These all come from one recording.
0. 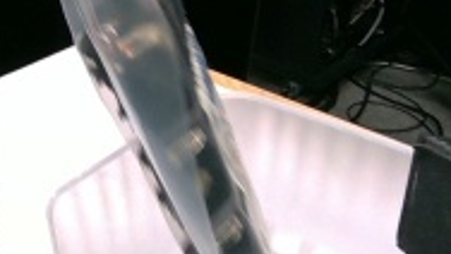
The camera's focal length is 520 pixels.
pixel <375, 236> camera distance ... 26.6 cm
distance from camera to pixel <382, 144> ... 24.7 cm
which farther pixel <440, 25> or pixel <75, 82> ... pixel <440, 25>
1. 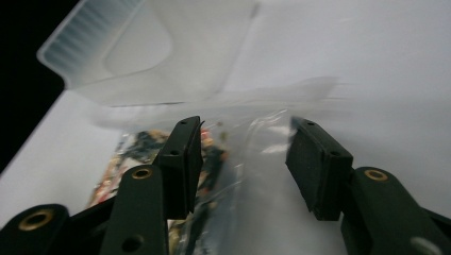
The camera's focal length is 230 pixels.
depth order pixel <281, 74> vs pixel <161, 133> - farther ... pixel <161, 133>
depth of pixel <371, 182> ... 6.3 cm
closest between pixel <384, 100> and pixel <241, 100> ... pixel <384, 100>
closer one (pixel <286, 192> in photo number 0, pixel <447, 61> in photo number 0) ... pixel <286, 192> in photo number 0
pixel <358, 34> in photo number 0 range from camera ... 189.2 cm
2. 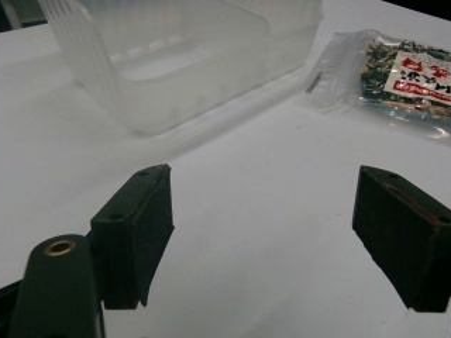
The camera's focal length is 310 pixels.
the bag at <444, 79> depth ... 29.6 cm
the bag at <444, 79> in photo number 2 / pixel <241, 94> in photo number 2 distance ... 20.4 cm
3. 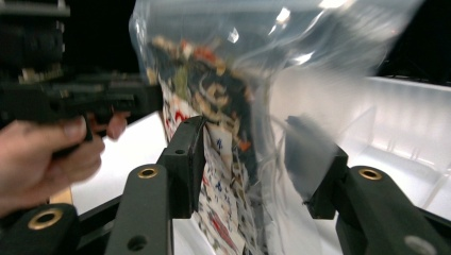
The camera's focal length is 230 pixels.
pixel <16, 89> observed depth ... 15.0 cm
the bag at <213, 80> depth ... 12.0 cm
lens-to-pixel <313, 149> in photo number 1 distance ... 7.8 cm
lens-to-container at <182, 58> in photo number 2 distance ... 32.8 cm
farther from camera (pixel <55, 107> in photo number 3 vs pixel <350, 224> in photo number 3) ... pixel <55, 107> in photo number 3
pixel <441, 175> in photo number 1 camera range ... 8.4 cm
